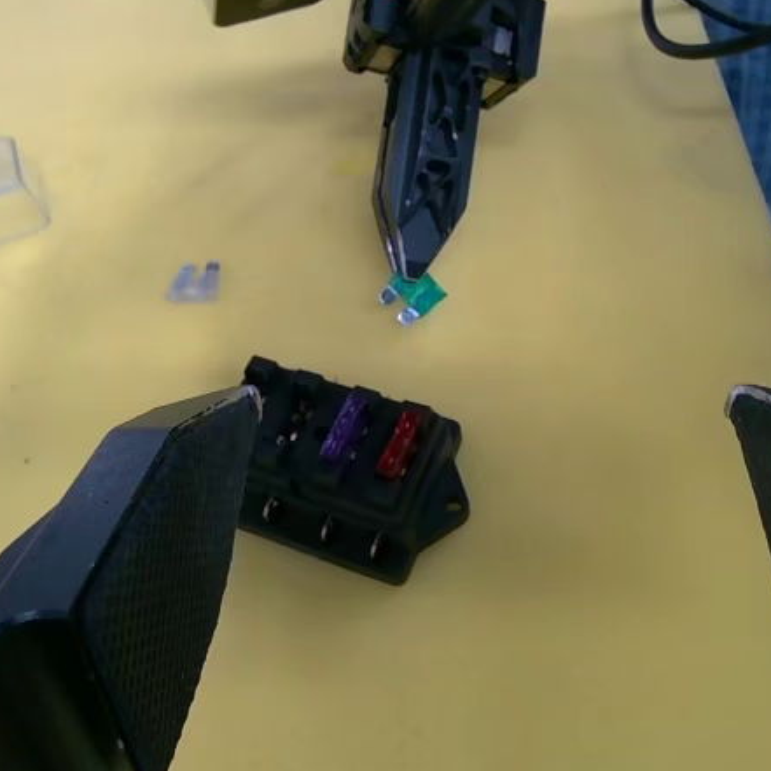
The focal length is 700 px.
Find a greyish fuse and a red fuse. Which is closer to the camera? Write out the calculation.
Greyish fuse: at (194, 282), depth ≈ 26.1 cm
Red fuse: at (401, 441), depth ≈ 18.7 cm
Compare the depths: 18.7 < 26.1
Closer to the camera: red fuse
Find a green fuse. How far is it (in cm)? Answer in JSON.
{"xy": [422, 296], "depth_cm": 24.0}
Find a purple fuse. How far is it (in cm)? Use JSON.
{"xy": [347, 430], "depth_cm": 18.9}
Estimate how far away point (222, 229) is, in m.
0.28
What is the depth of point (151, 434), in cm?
7.5
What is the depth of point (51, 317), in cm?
26.1
